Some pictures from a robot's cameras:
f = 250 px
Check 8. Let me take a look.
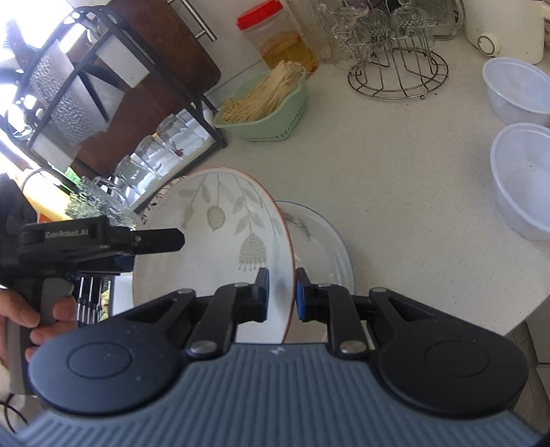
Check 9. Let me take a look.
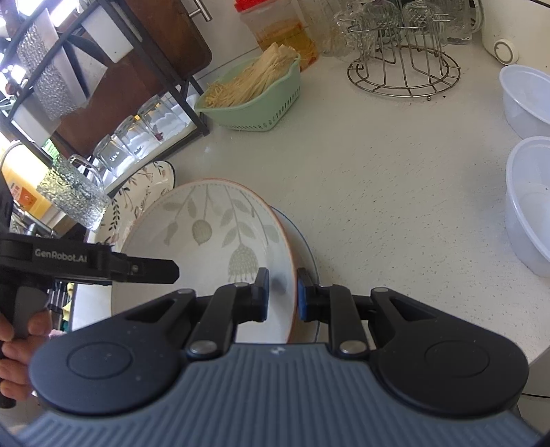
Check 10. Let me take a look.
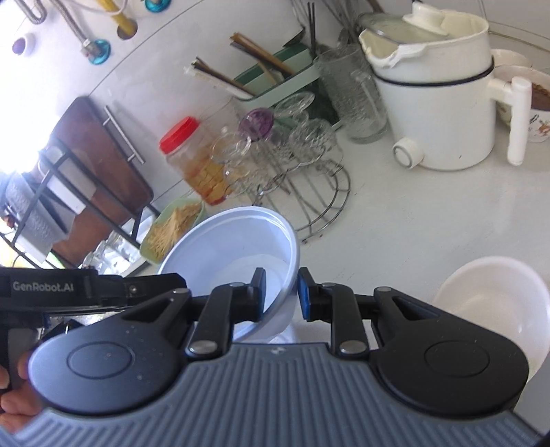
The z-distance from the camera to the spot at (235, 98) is 40.6 cm.
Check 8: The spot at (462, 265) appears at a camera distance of 17.2 cm.
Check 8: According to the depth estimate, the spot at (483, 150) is 20.5 cm from the camera.
